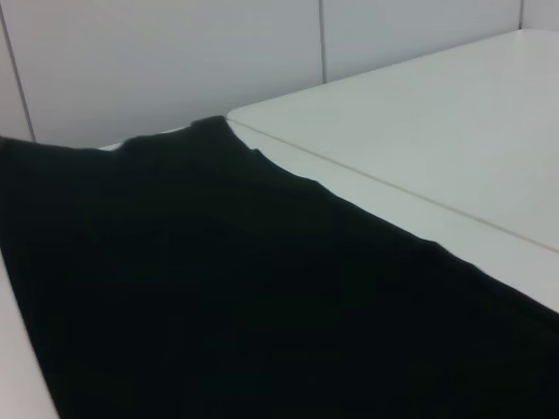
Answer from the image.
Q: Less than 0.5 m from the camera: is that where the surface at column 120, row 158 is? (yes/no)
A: no
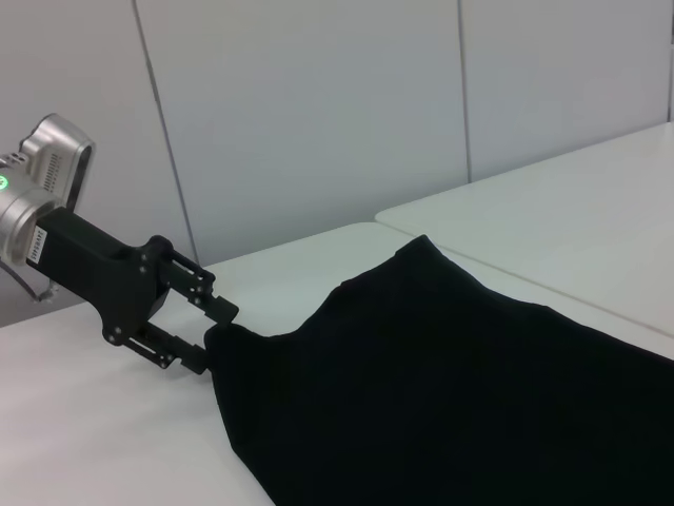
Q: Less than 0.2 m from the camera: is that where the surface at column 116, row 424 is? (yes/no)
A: no
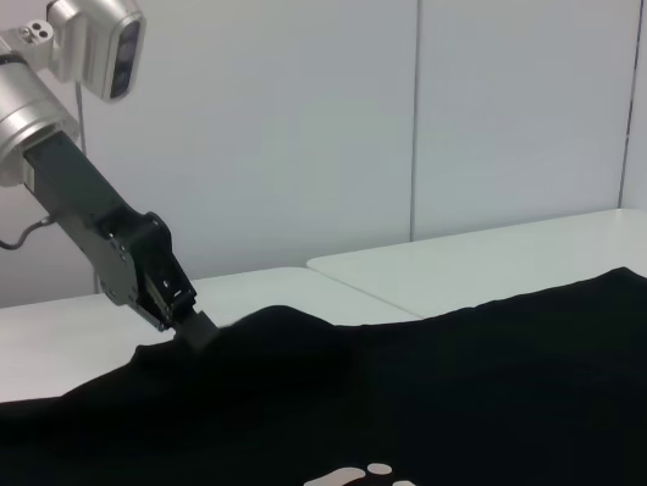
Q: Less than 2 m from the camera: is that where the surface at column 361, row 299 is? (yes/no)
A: yes
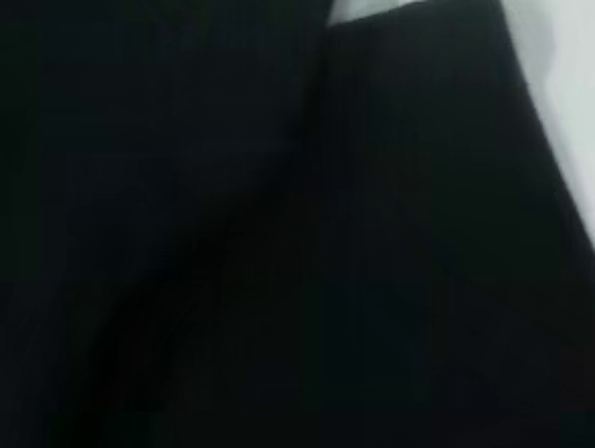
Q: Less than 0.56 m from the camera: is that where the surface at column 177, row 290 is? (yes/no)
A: yes
